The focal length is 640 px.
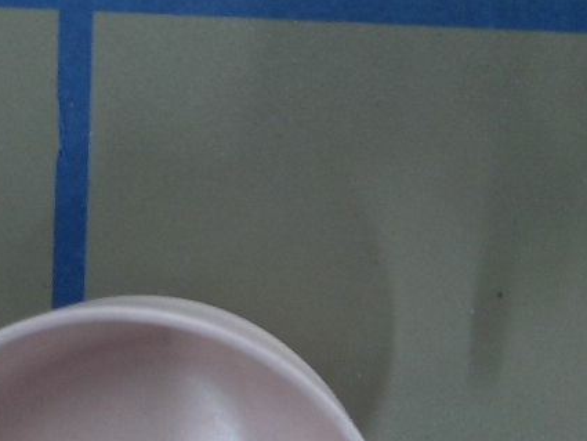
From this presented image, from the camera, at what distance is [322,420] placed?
147 millimetres

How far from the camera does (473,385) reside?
7.78 inches

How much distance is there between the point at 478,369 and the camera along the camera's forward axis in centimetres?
19.7

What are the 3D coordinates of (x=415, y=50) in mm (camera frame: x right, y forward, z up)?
(34, 180, 48)

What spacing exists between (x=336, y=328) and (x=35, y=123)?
0.11 m

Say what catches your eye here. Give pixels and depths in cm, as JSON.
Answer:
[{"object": "bowl", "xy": [129, 420], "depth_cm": 19.5}]

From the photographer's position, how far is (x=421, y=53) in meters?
0.18

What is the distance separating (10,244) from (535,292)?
0.517 ft

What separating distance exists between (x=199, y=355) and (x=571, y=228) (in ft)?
0.37

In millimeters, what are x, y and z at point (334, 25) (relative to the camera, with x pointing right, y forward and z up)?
(12, 179, 55)

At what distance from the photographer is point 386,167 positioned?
186mm

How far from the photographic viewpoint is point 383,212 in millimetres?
188

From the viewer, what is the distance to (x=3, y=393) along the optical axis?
0.16 m

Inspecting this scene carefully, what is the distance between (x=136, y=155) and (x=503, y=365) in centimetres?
12.6

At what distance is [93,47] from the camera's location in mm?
180
